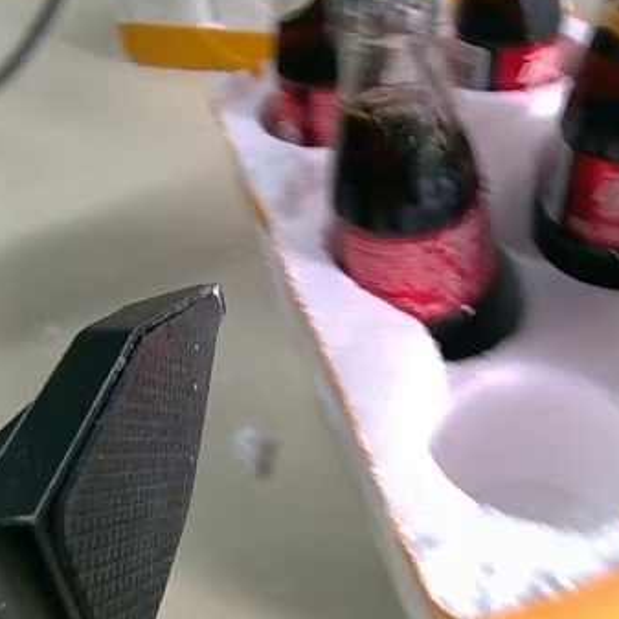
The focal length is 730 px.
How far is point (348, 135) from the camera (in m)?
0.214
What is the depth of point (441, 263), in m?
0.224
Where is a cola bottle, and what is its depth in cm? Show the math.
Pixel: (412, 226)
Edge pixels: (335, 173), (467, 139)
Span in the image = sqrt((467 - 335)^2 + (173 - 139)^2) = 136 px
Physical span ≈ 4.1 cm
Depth = focal length * physical span / span in the image = 730 * 4.1 / 136 = 22.0 cm
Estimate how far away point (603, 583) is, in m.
0.155
